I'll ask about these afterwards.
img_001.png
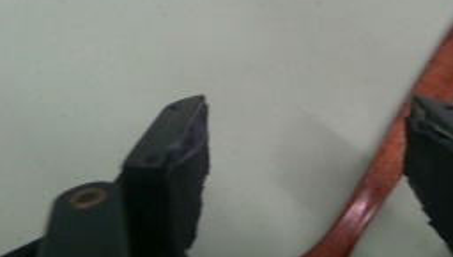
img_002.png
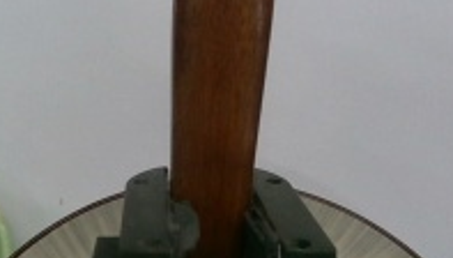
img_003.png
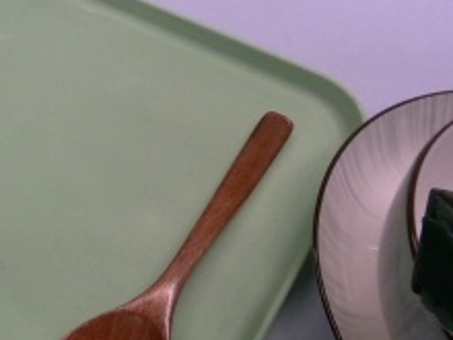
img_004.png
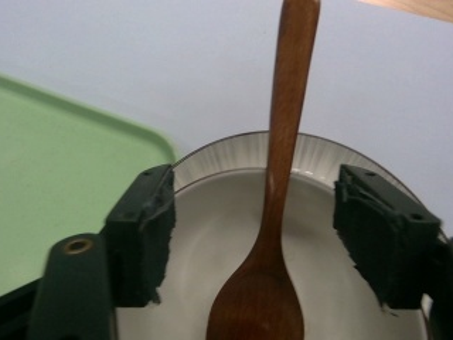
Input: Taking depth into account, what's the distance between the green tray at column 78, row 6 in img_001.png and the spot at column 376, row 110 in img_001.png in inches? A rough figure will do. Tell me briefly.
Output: Estimated: 5in.
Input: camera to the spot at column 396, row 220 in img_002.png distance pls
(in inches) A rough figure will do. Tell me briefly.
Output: 8in from the camera.
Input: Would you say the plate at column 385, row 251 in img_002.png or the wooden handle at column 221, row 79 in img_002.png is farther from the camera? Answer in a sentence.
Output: That's the plate.
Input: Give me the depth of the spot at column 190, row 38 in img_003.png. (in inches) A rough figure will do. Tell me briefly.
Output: Depth: 10in.
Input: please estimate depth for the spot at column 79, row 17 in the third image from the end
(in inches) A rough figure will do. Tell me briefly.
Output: About 8in from the camera.
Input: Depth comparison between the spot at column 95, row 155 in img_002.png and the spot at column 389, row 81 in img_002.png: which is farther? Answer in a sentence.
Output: The spot at column 389, row 81 in img_002.png is further away.
